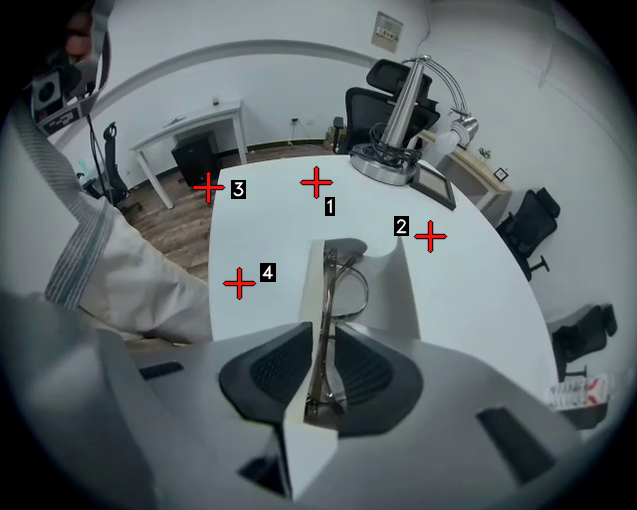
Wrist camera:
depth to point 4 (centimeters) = 14
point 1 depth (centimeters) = 25
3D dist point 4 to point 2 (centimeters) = 28
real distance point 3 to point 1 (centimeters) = 174
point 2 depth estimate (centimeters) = 21
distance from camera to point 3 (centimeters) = 134
